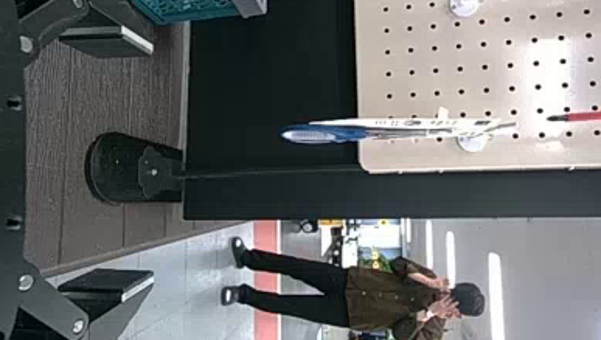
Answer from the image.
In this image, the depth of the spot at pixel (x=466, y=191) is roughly 43.4 centimetres.
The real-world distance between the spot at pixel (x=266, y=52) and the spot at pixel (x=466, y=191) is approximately 35.1 centimetres.
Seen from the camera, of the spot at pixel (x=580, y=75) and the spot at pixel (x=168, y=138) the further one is the spot at pixel (x=168, y=138).
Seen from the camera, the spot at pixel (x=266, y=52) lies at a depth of 51.5 centimetres.
